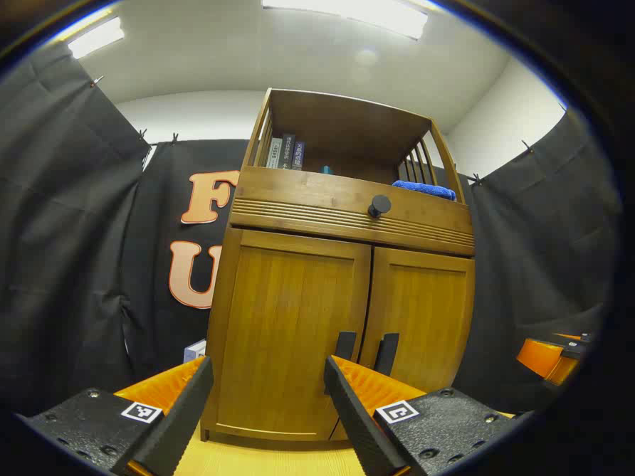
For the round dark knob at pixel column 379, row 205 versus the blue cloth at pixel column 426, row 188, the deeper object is the blue cloth.
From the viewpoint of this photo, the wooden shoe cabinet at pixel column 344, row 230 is 43.9 cm away.
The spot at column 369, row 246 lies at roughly 44.0 cm from the camera.
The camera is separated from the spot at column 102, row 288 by 61.1 cm.
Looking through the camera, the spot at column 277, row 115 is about 73.0 cm away.
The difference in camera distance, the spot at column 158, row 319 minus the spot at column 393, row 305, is 36.1 cm.
